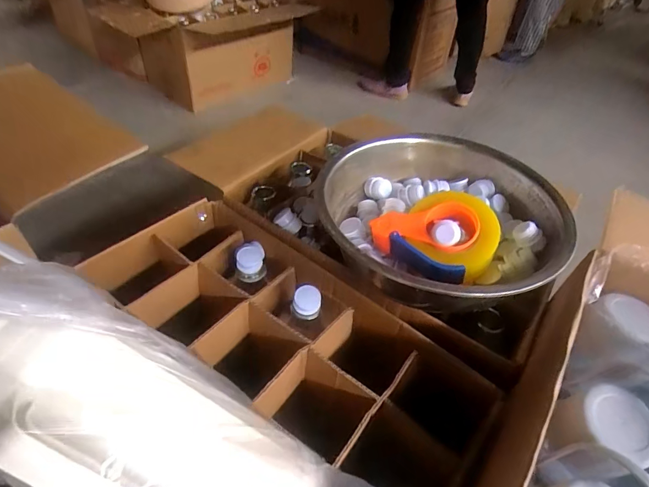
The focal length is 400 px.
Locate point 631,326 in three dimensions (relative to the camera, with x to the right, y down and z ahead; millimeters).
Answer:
(415, 112, 524)

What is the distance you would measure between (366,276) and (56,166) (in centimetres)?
93.5

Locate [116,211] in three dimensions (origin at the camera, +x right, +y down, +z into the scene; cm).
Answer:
(-67.6, -10.3, 133.7)

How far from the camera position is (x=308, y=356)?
55.2 centimetres

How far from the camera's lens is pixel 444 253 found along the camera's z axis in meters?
0.567

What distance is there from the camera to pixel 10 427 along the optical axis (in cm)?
24.6

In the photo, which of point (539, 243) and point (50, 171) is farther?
point (50, 171)

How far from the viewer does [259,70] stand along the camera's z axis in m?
1.879

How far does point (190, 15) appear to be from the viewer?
1.756 meters

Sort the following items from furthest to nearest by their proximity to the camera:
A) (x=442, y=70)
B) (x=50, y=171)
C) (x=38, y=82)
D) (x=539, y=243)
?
(x=442, y=70) > (x=50, y=171) > (x=38, y=82) > (x=539, y=243)

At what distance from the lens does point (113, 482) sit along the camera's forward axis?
0.848 ft

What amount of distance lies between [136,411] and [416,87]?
1.962m

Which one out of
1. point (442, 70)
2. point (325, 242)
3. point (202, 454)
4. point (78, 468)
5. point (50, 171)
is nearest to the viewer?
point (78, 468)

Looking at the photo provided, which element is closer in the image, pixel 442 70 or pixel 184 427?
pixel 184 427

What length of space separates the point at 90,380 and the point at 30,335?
5.2 cm

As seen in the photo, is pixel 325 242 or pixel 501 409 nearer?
pixel 501 409

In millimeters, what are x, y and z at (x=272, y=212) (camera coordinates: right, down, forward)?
(-98, -59, 770)

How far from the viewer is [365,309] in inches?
24.19

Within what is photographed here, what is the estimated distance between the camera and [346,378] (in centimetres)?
52.2

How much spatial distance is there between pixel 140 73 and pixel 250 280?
1888mm

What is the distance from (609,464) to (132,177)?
1.413m

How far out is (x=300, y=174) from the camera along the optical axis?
2.874 ft

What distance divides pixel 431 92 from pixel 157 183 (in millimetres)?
1423
